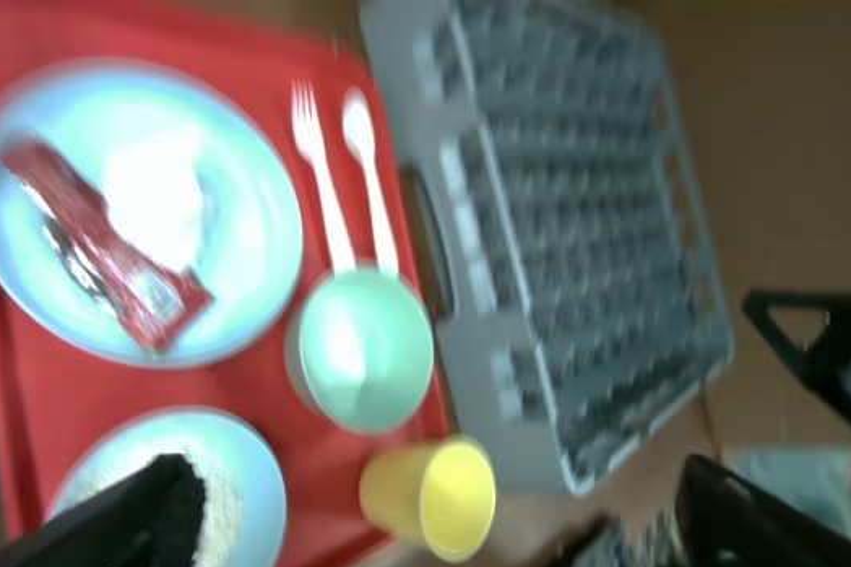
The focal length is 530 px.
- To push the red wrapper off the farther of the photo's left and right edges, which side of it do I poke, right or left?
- Left
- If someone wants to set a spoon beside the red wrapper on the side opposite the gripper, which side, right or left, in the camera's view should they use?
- Left
